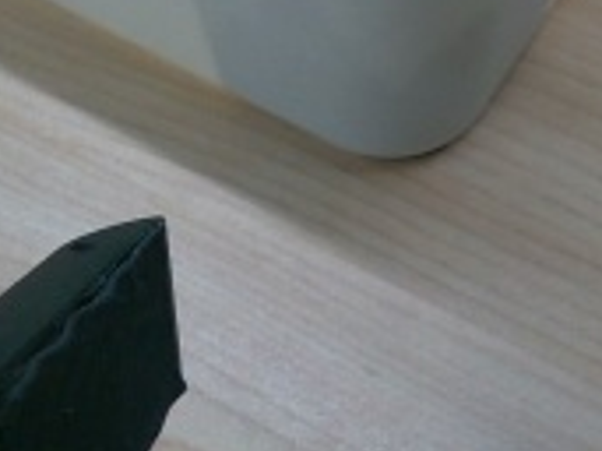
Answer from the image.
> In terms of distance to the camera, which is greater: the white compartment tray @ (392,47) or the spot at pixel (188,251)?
The spot at pixel (188,251)
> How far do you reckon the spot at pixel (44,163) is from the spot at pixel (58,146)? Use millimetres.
Roughly 6 millimetres
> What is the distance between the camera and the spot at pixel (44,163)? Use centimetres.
Roughly 19.1 centimetres
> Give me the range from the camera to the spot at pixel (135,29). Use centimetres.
Roughly 19.2 centimetres
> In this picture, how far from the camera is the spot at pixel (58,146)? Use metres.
Roughly 0.193 metres
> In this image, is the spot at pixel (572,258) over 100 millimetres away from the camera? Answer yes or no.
Yes
